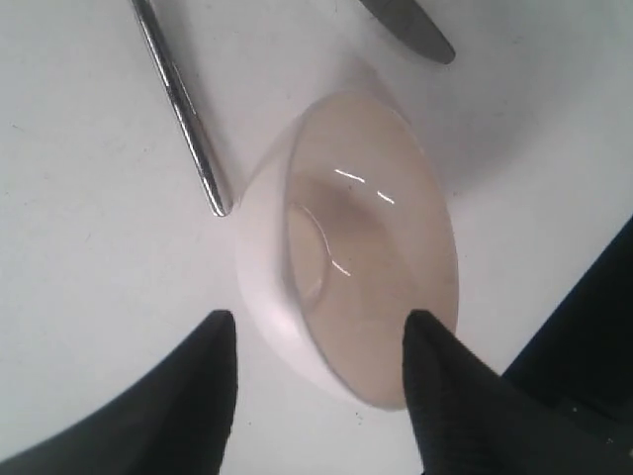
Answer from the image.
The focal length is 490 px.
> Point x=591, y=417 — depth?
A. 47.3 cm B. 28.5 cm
B.
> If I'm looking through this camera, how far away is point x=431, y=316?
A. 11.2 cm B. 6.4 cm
A.
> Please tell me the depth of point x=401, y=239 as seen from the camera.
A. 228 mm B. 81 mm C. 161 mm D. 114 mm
A.
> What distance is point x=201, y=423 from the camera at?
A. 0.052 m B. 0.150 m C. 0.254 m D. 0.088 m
D.
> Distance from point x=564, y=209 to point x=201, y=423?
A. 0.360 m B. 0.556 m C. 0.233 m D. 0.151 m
C.
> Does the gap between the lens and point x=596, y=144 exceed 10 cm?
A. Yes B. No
A.
